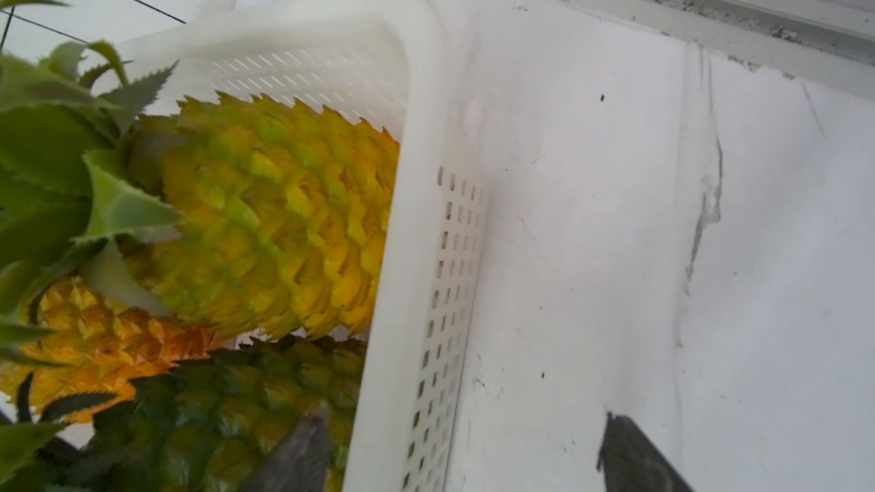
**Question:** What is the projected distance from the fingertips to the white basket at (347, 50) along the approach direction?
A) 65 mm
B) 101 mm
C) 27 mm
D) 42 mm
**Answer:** B

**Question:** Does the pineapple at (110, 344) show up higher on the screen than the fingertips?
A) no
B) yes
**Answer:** B

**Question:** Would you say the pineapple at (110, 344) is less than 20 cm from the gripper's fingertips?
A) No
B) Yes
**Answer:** B

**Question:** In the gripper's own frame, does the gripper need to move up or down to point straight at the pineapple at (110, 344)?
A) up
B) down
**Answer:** B

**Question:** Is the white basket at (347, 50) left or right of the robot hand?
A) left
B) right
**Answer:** A

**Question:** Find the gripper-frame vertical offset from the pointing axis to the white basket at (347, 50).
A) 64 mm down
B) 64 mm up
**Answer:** B

